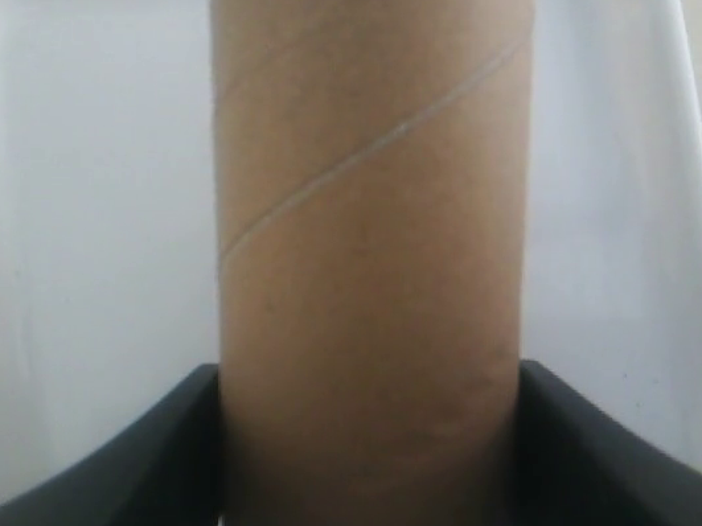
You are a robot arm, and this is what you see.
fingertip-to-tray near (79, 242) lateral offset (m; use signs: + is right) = -0.071
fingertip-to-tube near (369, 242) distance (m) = 0.048
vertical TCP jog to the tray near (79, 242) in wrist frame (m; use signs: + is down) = -0.021
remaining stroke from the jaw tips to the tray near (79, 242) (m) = 0.050
